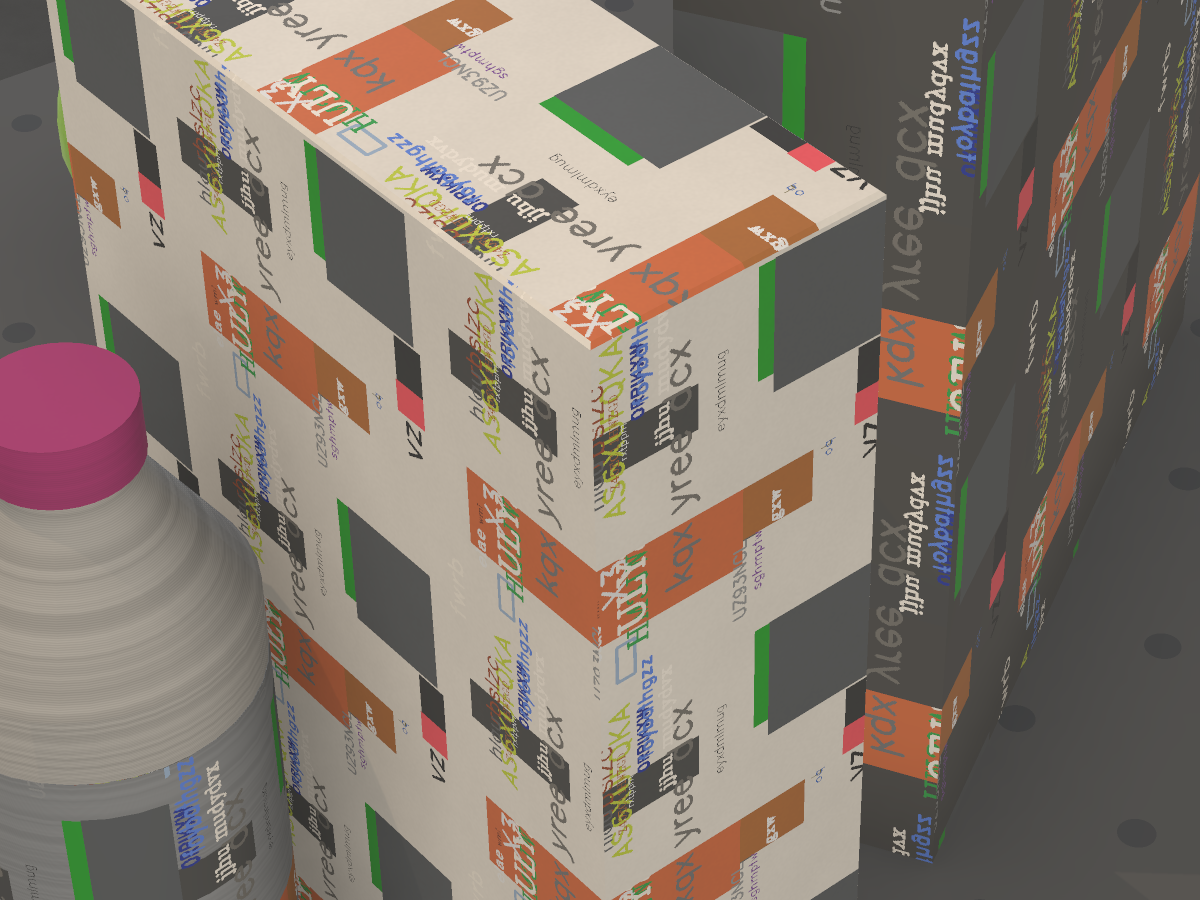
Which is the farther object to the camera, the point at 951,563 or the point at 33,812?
the point at 951,563

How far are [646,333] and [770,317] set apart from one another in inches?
1.06

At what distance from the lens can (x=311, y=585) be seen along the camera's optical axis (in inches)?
25.07

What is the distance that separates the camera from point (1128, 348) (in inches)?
31.17

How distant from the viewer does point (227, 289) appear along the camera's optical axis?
610mm

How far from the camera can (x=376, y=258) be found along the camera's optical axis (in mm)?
559

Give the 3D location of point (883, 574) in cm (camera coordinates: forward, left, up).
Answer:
(67.3, -5.5, -2.4)

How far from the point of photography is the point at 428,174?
550 mm

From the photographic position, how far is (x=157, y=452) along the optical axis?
668mm

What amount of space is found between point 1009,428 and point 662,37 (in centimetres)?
29.9

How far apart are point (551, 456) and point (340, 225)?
56 millimetres

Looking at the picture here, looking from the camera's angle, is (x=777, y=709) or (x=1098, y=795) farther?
(x=1098, y=795)

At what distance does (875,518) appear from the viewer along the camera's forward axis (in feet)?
2.180

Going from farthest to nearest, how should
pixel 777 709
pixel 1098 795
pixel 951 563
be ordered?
pixel 1098 795, pixel 951 563, pixel 777 709

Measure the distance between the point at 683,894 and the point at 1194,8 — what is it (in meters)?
0.264

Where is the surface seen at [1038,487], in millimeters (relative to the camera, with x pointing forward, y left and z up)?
(729, -93, -8)

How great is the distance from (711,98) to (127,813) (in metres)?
0.169

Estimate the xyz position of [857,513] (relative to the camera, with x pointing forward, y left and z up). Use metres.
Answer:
(0.585, -0.044, -0.011)

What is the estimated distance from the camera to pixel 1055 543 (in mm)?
764

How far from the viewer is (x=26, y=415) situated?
593mm

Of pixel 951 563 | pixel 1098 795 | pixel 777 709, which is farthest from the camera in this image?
pixel 1098 795

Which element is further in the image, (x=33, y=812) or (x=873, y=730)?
(x=873, y=730)

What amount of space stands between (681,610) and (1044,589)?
0.217 meters
